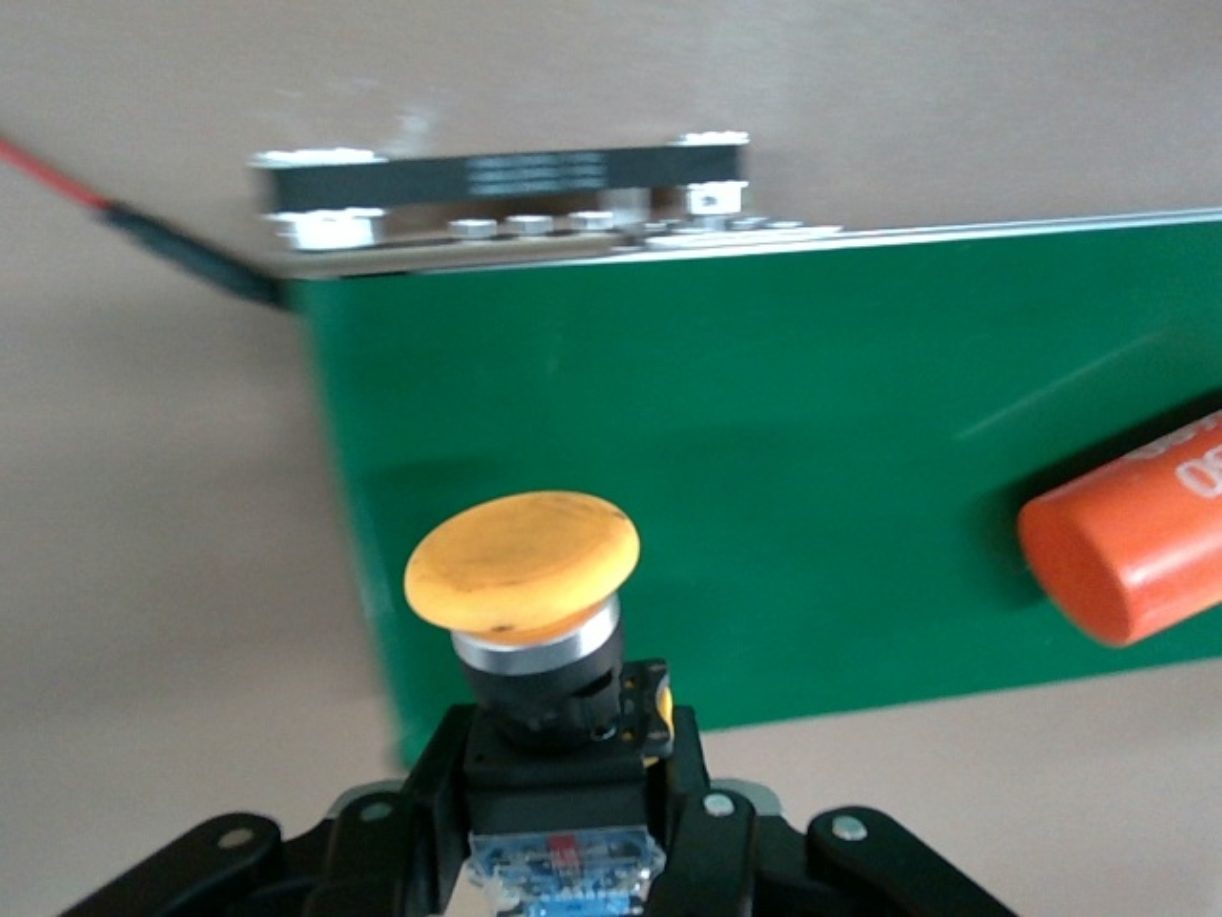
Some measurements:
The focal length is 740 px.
Q: Provide the 3D position vector of the smooth orange cylinder in the camera's frame, axes x right, y down, z forward, in inches.
A: [5.2, 0.8, 7.5]
Q: What is the 3D position of the yellow button relative to the camera, given as x, y, z in inches with axes x right, y down, z forward?
A: [-0.6, 0.7, 4.8]
